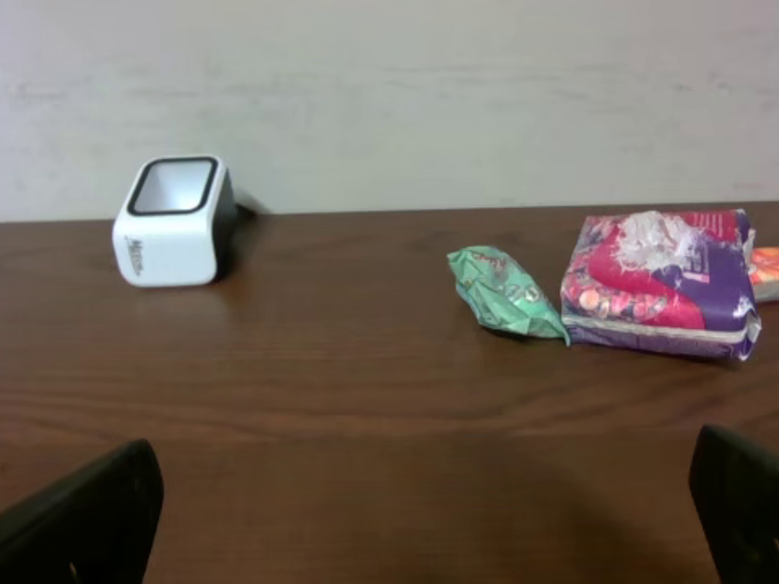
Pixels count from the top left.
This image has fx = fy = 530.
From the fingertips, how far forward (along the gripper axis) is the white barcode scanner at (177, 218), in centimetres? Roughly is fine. 36
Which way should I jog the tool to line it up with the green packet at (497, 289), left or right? right
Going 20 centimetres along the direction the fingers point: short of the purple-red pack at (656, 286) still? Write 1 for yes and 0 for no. 1
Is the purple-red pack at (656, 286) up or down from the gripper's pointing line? down
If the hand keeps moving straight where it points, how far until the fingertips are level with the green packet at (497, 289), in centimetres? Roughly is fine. 29
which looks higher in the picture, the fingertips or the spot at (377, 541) the fingertips
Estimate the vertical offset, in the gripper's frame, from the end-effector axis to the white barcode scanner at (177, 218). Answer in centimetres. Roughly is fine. down: 6
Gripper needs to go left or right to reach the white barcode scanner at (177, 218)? left
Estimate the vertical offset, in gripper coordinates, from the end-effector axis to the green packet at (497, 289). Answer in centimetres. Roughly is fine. down: 9
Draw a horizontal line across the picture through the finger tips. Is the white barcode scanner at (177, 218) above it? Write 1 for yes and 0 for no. 1
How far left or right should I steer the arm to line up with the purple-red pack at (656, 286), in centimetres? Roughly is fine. right: 16
